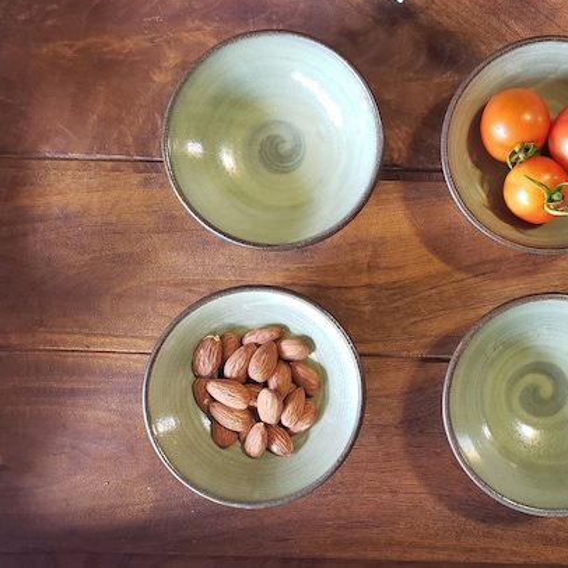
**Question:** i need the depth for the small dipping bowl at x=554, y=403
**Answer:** 68.5 cm

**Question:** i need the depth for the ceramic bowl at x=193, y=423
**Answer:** 66.9 cm

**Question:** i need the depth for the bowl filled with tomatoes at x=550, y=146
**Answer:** 66.3 cm

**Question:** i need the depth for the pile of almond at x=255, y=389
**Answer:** 67.1 cm

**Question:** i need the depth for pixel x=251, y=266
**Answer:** 67.6 cm

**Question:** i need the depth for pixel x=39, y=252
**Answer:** 68.2 cm

